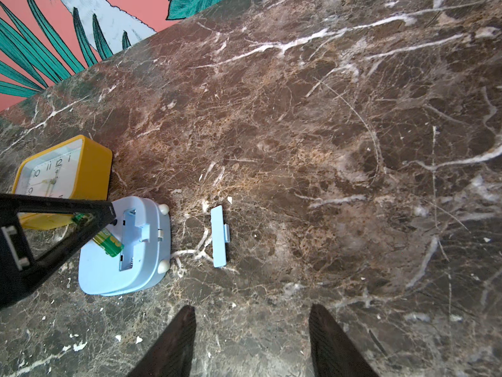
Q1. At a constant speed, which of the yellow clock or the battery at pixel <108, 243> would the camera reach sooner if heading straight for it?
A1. the battery

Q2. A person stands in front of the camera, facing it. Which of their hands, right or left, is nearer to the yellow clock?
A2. right

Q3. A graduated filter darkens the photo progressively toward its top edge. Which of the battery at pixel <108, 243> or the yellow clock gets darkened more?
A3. the yellow clock

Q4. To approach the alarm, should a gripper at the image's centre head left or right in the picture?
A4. left

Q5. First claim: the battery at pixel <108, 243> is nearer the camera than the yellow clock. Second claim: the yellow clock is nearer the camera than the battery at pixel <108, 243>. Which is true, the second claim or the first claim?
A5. the first claim

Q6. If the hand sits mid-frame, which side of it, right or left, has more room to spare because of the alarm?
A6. right

